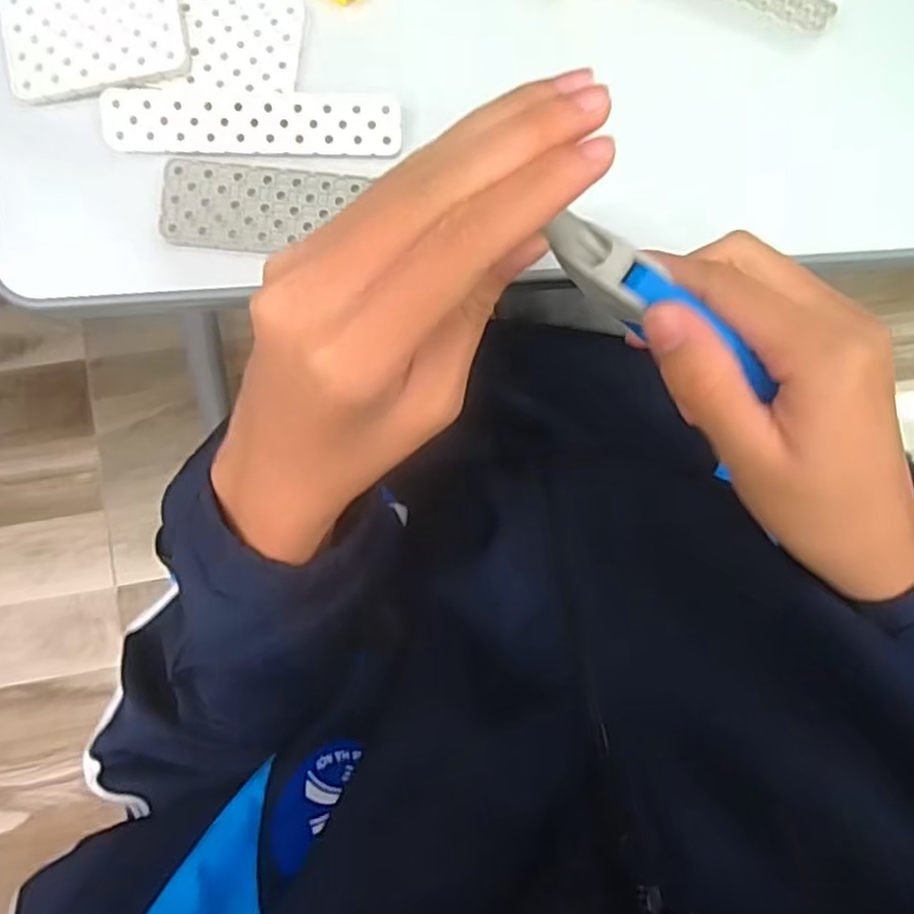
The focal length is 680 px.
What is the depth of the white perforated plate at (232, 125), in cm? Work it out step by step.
Edges: (100, 118), (402, 123)
Physical span ≈ 13.2 cm
Span in the image = sqrt((402 - 100)^2 + (123 - 118)^2) = 302 px
Depth = focal length * physical span / span in the image = 680 * 13.2 / 302 = 29.7 cm
